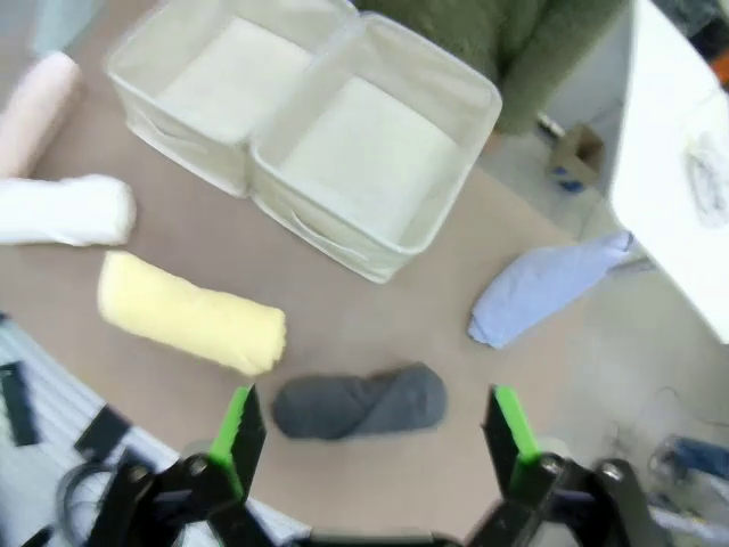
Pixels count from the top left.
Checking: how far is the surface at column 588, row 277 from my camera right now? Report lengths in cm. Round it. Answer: 48 cm.
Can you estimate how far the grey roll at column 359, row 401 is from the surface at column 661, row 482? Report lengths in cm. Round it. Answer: 221 cm.
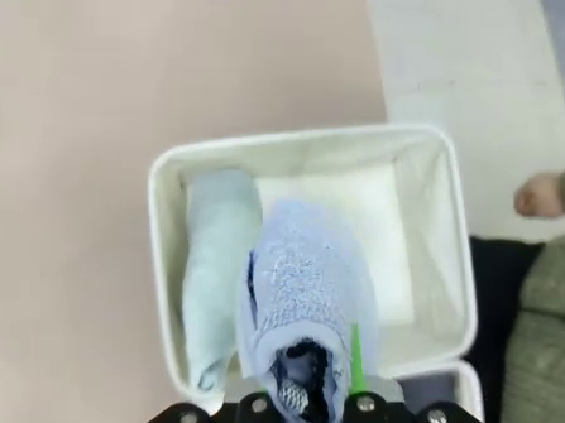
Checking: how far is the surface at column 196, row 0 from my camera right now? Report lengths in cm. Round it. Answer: 56 cm.
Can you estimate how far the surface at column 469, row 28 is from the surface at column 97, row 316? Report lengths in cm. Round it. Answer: 166 cm.
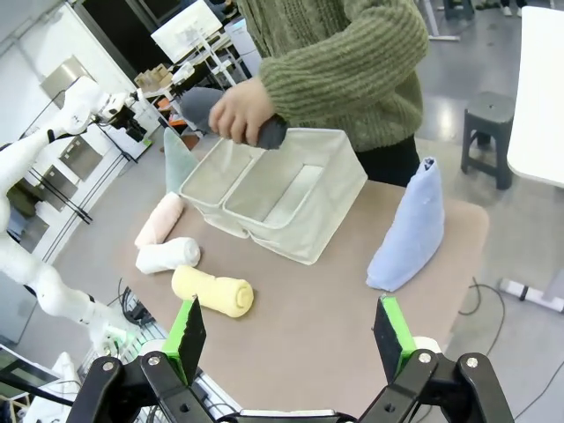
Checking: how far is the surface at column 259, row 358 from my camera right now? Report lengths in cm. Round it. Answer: 62 cm.
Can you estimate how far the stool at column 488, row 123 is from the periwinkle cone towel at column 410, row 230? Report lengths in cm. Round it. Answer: 124 cm.
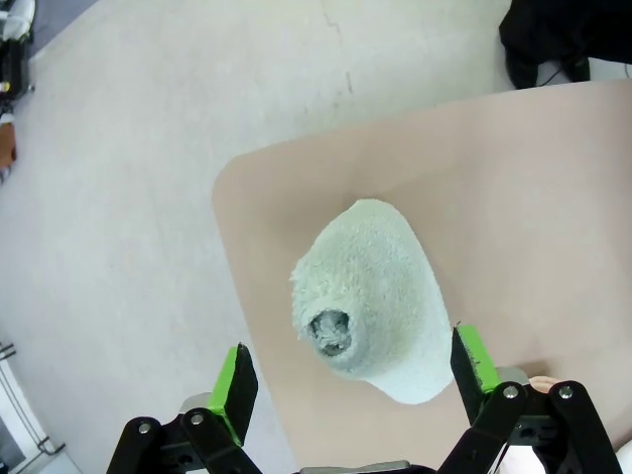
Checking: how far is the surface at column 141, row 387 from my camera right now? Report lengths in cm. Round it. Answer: 155 cm.
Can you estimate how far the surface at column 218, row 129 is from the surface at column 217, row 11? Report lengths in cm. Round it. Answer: 43 cm.
